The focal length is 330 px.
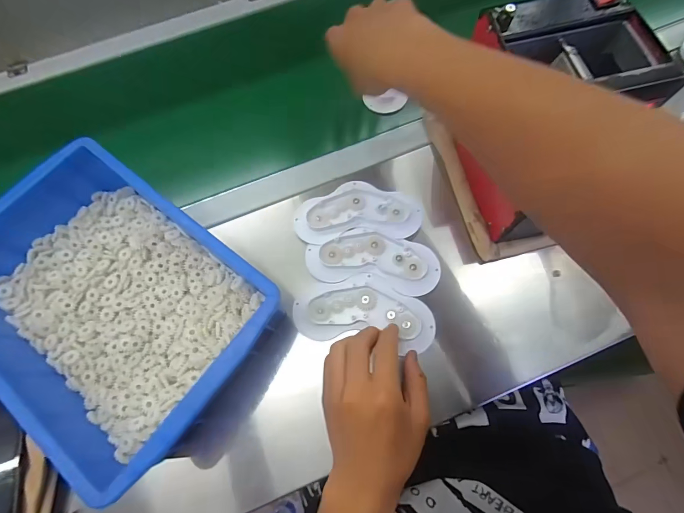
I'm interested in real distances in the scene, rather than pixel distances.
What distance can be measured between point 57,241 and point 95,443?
0.231 meters

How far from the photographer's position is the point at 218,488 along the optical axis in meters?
1.060

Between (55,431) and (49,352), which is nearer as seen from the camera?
(55,431)

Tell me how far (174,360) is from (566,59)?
1.523 ft

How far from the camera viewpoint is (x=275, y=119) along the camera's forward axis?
578 mm

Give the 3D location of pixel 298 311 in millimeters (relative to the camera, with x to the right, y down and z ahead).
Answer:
(-47, 61, 360)

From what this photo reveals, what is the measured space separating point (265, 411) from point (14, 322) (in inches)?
43.92

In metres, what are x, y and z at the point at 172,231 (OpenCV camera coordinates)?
(-0.188, -0.028, 0.363)

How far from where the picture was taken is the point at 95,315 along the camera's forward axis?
0.354 m

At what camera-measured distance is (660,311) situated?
0.158m

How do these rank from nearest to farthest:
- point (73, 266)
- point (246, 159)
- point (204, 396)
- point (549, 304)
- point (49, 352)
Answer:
point (204, 396) → point (49, 352) → point (73, 266) → point (549, 304) → point (246, 159)

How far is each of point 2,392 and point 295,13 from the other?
62.9 centimetres

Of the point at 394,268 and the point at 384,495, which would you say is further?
the point at 394,268

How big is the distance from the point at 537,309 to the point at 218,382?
43.4 cm

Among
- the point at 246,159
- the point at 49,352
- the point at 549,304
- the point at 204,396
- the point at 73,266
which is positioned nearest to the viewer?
the point at 204,396

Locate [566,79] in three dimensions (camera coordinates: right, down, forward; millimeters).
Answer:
(143, -113, 209)

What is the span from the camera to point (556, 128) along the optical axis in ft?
0.715

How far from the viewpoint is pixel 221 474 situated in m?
1.081

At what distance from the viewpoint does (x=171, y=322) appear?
34.4 cm

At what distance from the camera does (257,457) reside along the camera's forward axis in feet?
4.114

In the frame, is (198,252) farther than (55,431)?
Yes

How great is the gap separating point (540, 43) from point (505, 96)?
0.385 ft

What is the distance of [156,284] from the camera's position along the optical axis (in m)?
0.363
